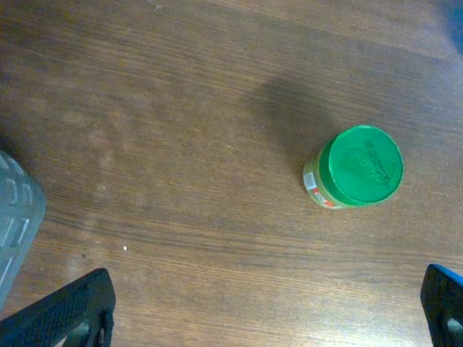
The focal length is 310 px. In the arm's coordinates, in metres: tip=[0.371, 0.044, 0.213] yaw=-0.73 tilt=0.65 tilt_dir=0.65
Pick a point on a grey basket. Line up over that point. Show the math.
Grey basket: at (2, 196)
Where the gripper would land: (237, 247)
Error right in the image ≈ -0.163 m
Error up in the image ≈ 0.038 m
Image right, in the arm's axes = (cos(yaw), sin(yaw)) = (cos(-0.73), sin(-0.73)) = (0.745, -0.667)
Image up, in the arm's axes = (-sin(yaw), cos(yaw)) = (0.667, 0.745)
Move = error right × image right + error up × image up = -0.163 × (0.745, -0.667) + 0.038 × (0.667, 0.745) = (-0.096, 0.137) m
Goal = tip + move = (0.371, 0.044) + (-0.096, 0.137) = (0.275, 0.181) m
Length of the move = √((-0.096)² + 0.137²) = 0.167 m
Lined up already (within 0.02 m)? 0.167 ≥ 0.02, so no
